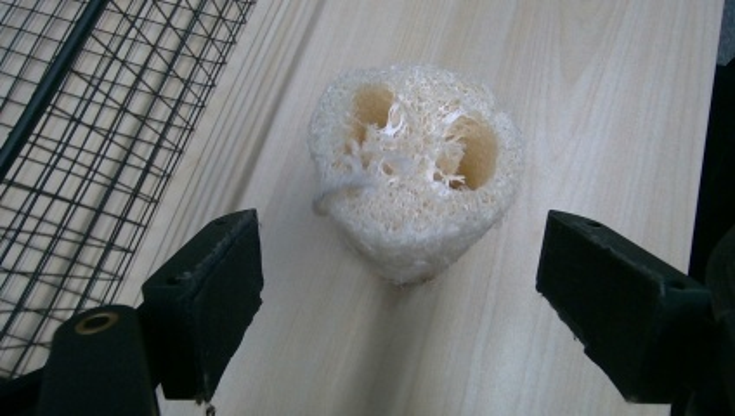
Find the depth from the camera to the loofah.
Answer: About 10.1 centimeters.
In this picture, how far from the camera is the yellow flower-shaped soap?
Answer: I'd need a view that shows the yellow flower-shaped soap, and this one doesn't.
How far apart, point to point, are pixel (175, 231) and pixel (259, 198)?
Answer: About 4.3 centimeters.
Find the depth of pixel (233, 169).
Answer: About 18.7 centimeters.
